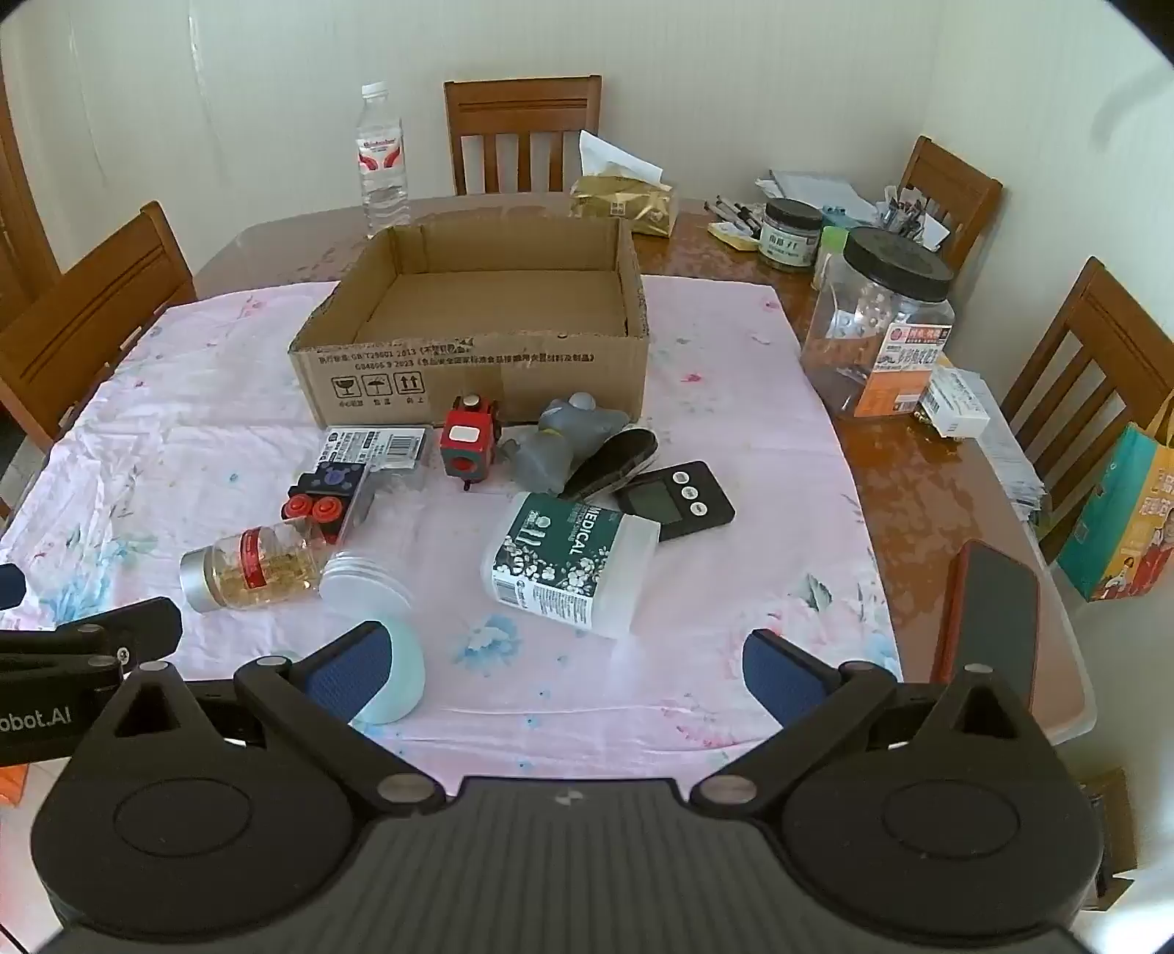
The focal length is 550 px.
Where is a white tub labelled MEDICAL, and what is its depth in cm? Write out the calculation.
Pixel: (569, 562)
Edge pixels: (503, 537), (642, 584)
Size in pixels = √((642 − 503)² + (584 − 537)²) = 147 px
Physical size ≈ 7.6 cm
Depth = focal length × physical size ÷ size in pixels = 550 × 7.6 ÷ 147 = 28.4 cm
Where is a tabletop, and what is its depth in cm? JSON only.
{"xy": [910, 470], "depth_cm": 37.4}
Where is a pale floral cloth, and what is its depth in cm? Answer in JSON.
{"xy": [221, 382], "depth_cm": 44.1}
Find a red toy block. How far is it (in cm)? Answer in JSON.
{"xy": [467, 445], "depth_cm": 32.3}
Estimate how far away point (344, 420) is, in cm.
38.5
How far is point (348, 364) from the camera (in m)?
0.34
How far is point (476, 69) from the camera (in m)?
1.03
